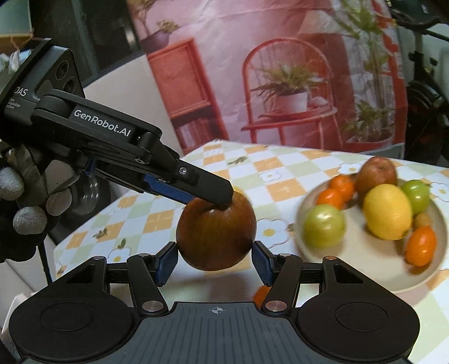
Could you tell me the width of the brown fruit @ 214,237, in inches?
2.1 inches, roughly.
